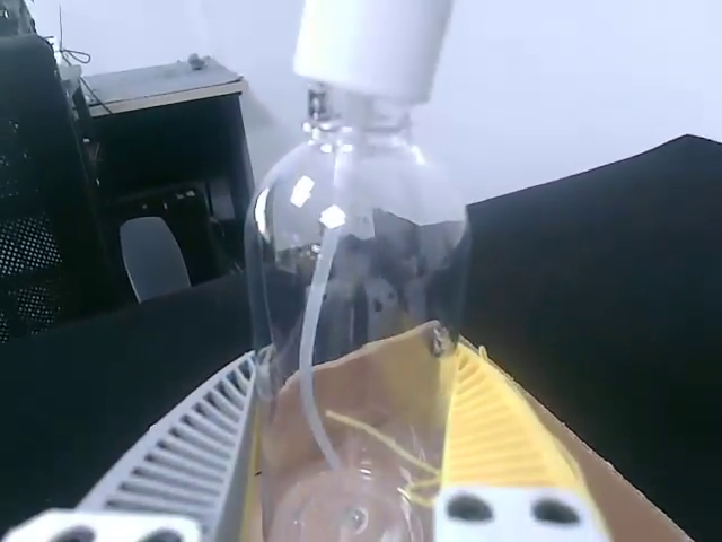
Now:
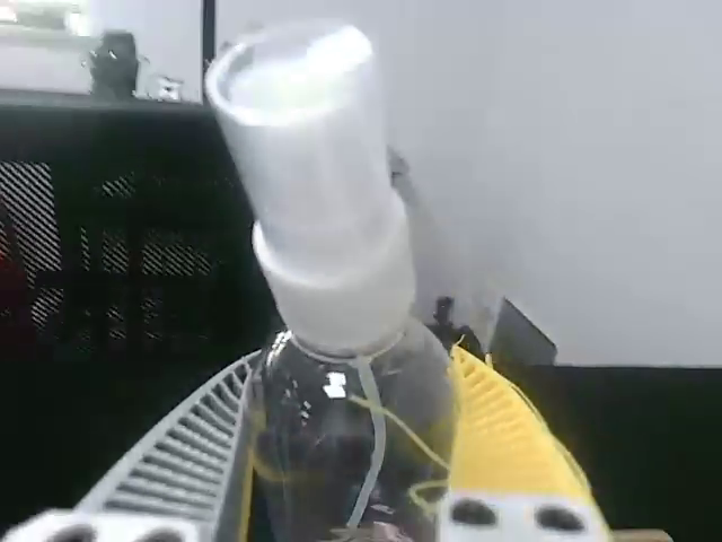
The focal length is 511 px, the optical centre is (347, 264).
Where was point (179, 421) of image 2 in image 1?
on the gripper
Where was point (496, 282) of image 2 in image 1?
hidden
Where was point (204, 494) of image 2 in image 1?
on the gripper
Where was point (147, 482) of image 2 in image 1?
on the gripper
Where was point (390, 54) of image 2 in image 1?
out of view
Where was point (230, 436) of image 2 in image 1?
on the gripper
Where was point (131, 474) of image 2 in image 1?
on the gripper
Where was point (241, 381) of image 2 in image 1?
on the gripper
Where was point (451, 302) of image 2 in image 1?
hidden
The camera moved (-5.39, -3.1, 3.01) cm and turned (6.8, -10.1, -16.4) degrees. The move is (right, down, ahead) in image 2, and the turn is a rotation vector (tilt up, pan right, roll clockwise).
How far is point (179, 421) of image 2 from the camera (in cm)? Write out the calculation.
Same point in image 1: it moves with the camera, so can't triangulate
Depth by eye ≈ 9.6 cm
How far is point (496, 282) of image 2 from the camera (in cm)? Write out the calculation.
Same point in image 1: hidden, so can't triangulate
Depth by eye ≈ 145.4 cm
